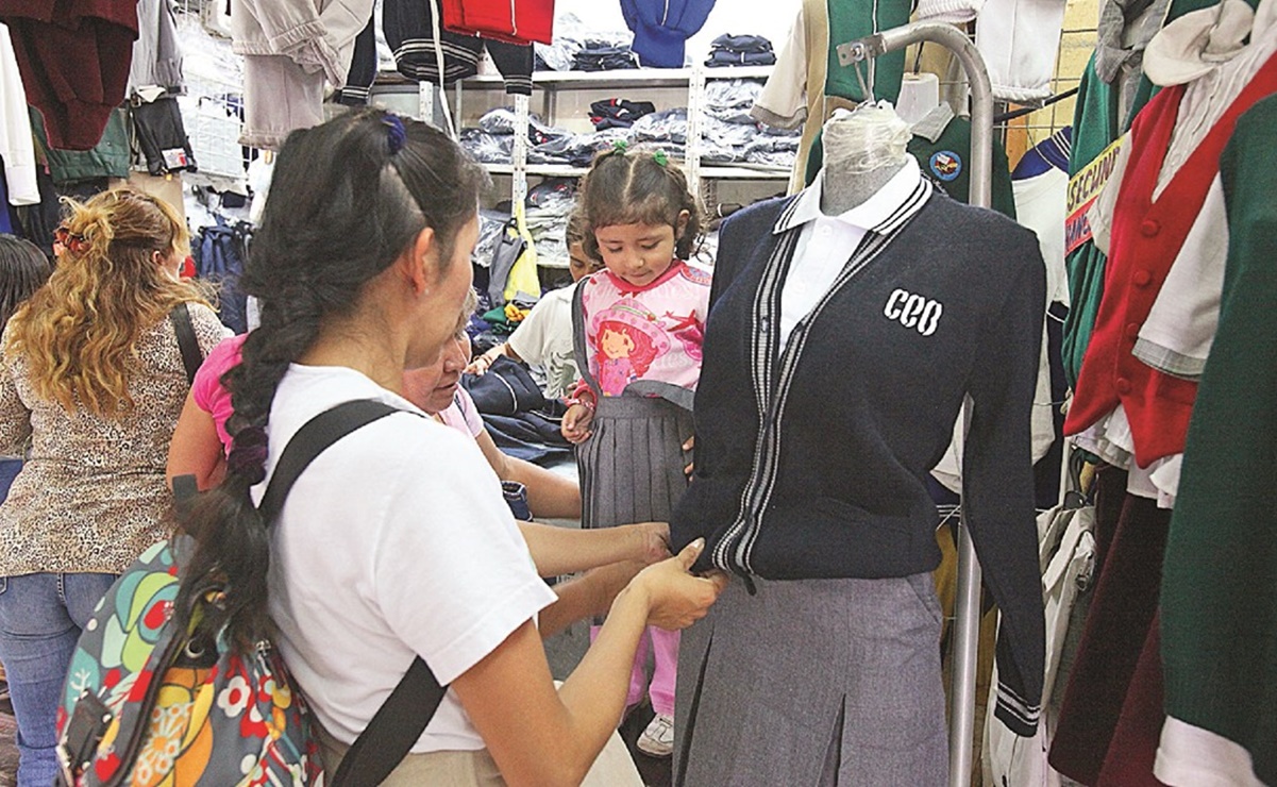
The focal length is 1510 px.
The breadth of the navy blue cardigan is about 1.3ft.
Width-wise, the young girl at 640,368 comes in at 0.7ft.
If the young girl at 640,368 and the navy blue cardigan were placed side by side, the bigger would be the young girl.
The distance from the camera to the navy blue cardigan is 5.7ft.
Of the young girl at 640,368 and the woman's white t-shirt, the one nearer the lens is the woman's white t-shirt.
